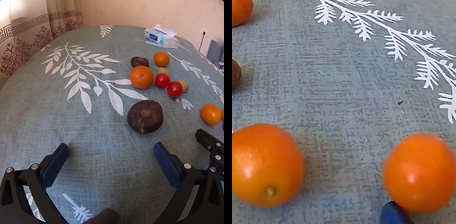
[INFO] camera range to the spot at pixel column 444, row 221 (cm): 11.5
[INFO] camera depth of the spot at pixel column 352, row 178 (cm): 12.5
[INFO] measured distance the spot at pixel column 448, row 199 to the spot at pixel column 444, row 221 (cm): 2.2
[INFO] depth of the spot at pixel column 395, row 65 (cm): 19.5
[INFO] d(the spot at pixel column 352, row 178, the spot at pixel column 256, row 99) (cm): 7.7
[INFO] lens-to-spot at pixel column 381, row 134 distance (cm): 14.7
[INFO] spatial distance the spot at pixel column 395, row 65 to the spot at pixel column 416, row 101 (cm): 4.0
